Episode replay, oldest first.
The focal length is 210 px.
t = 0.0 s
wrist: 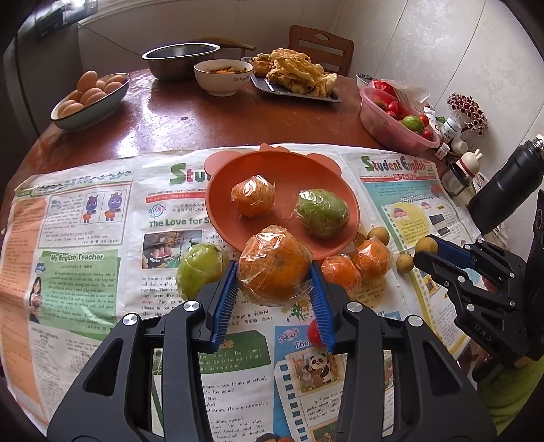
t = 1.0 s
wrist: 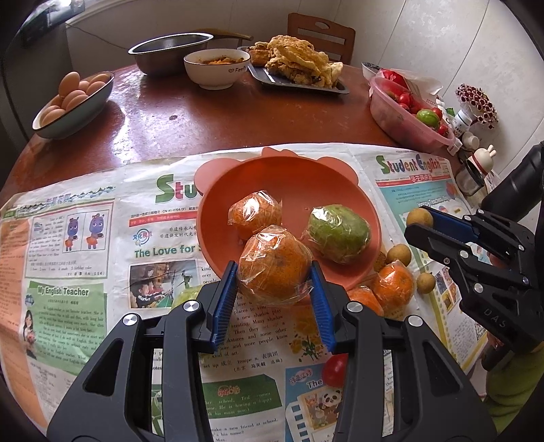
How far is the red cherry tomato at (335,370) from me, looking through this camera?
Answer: 0.113 meters
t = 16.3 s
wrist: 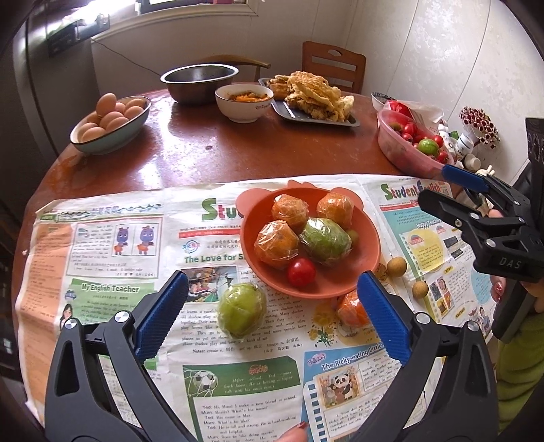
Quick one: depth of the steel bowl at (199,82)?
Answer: 0.342 meters
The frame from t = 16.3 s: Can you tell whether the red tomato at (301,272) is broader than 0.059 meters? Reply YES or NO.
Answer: NO
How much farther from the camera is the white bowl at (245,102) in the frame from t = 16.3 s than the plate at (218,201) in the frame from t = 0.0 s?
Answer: 0.130 meters
